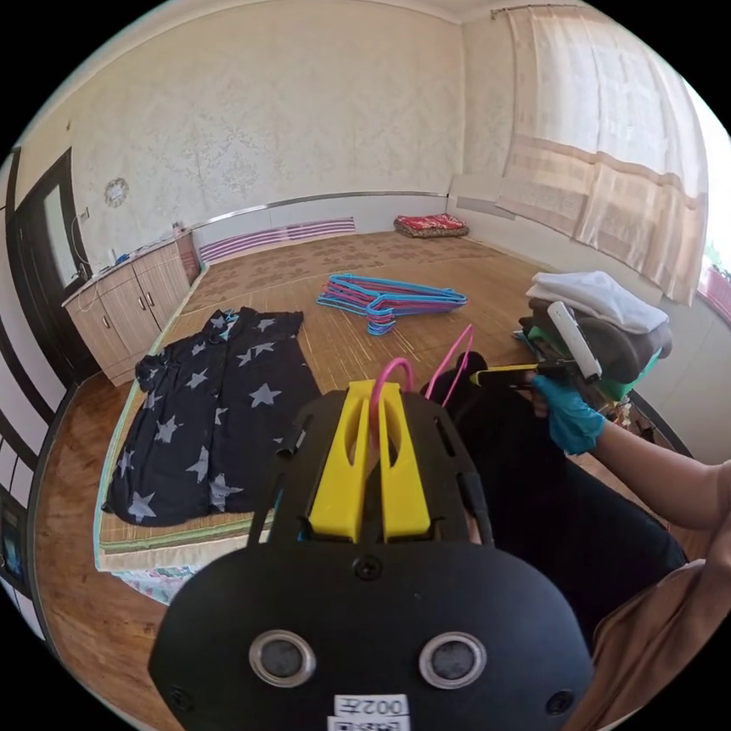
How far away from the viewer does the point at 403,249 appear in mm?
1385

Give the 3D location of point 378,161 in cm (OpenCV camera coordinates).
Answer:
(7.9, -162.3, 151.6)

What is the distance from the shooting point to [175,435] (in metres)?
0.401

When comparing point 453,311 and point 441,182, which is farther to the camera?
point 441,182

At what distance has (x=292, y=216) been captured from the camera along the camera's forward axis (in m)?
1.580

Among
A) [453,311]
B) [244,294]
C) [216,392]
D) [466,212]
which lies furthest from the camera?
[466,212]

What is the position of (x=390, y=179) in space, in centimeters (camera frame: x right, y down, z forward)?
(18.9, -153.3, 163.5)

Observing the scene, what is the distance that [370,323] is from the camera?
2.073ft

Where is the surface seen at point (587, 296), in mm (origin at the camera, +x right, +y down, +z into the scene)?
(397, -131, 309)

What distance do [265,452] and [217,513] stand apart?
0.128m

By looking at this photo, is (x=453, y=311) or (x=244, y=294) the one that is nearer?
(x=453, y=311)

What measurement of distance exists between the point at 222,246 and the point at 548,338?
6.529 feet

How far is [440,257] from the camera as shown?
123.7cm

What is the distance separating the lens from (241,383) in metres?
0.508

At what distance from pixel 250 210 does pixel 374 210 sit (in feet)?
3.208

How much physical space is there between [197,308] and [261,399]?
79.0 cm

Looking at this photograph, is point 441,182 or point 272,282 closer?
point 272,282

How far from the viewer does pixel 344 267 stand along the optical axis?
1.123 m

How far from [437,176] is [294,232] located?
1.359 meters

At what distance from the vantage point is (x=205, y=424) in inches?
16.30

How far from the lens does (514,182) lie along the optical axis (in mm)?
1233

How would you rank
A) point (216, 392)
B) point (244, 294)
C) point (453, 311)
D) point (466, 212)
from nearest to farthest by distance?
point (216, 392) → point (453, 311) → point (244, 294) → point (466, 212)

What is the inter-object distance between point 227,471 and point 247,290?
0.900 m
